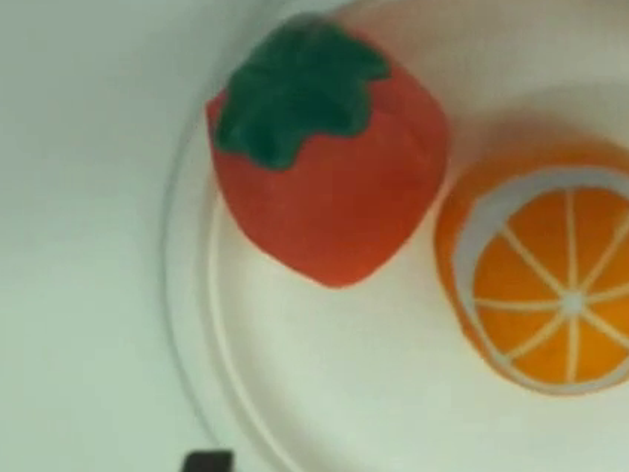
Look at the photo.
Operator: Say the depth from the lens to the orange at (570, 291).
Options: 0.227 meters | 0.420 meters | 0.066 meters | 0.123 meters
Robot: 0.227 meters
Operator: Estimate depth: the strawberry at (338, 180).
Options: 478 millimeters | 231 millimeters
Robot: 231 millimeters
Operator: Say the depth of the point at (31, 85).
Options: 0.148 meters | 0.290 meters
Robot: 0.290 meters
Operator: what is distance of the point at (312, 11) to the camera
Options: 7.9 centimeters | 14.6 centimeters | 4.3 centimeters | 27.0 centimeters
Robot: 27.0 centimeters
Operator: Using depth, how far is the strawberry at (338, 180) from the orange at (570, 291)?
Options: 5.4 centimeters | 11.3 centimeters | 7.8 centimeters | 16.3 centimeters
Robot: 5.4 centimeters
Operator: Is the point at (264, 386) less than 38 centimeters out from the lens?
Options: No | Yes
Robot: Yes
